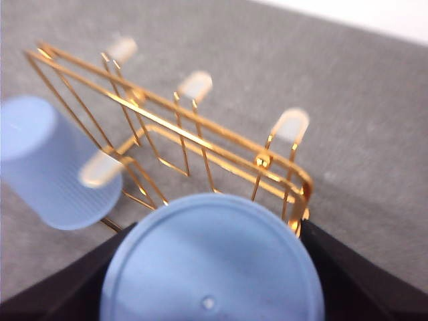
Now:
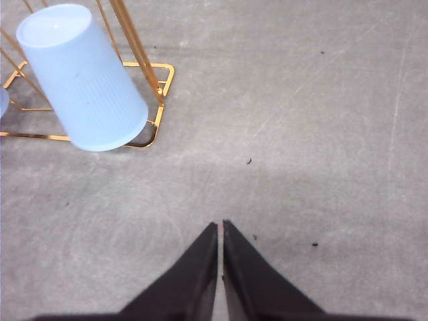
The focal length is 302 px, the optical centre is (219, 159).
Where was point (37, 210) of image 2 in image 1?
out of view
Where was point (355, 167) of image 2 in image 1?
out of view
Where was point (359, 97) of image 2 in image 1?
out of view
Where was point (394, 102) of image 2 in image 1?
out of view
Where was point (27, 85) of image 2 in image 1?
[143, 159]
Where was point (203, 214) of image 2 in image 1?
out of view
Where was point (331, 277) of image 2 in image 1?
out of view
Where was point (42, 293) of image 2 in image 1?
out of view
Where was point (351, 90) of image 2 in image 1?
out of view
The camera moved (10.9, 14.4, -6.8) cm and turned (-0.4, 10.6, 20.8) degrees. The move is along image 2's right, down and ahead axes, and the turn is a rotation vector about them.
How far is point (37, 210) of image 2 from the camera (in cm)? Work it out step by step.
Match in image 1: out of view, so can't triangulate
Depth by eye: about 31.6 cm
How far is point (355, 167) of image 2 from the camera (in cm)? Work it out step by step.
Match in image 1: out of view, so can't triangulate
Depth by eye: about 30.3 cm
